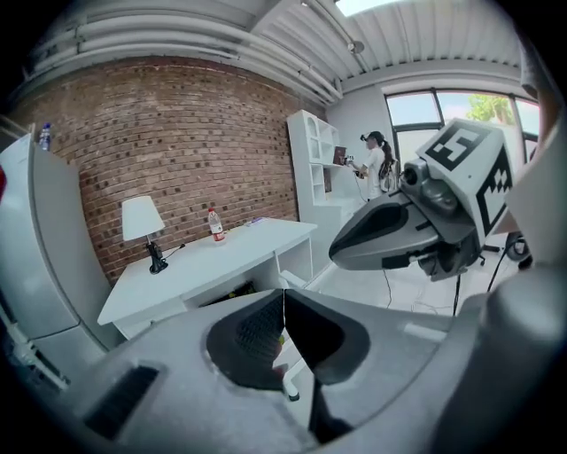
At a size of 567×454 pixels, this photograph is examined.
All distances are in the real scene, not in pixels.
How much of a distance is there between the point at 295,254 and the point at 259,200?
2.254ft

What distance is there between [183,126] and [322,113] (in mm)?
2402

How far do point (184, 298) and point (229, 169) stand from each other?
3.499 feet

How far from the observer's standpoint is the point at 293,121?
1395 millimetres

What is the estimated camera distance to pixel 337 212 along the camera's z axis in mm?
1367

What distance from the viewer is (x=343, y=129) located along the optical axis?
6.843ft

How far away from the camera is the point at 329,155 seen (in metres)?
1.788

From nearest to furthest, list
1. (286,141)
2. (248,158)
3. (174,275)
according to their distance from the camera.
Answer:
(174,275) < (248,158) < (286,141)

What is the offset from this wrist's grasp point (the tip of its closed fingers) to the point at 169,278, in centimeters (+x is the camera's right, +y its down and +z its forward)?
(-49.5, 18.2, 33.6)

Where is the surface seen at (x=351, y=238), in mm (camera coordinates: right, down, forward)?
(73, 16, 136)

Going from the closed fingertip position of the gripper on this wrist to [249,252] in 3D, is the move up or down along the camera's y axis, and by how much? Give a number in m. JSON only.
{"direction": "down", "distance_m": 0.089}

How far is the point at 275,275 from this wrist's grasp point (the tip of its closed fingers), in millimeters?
740

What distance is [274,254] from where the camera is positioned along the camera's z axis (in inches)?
28.65

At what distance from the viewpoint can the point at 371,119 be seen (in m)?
1.701

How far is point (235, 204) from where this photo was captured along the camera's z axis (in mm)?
1213

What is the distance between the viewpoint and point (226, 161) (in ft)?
3.600

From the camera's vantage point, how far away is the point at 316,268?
1.640m

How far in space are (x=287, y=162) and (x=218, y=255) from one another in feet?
4.611

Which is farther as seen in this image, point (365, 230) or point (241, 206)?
point (241, 206)

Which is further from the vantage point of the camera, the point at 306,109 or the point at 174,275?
the point at 306,109

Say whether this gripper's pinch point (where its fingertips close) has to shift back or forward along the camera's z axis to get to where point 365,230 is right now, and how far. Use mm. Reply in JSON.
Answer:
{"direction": "forward", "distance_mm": 35}

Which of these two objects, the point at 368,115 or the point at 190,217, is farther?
the point at 368,115

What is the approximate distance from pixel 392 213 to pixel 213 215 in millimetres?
765

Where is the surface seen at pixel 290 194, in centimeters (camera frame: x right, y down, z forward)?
(8.5, -38.0, 169.9)

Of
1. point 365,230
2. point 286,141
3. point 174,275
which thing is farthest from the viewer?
point 286,141

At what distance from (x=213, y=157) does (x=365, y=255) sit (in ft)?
4.221

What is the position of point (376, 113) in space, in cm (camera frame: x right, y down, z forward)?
(159.0, -187.7, 160.6)
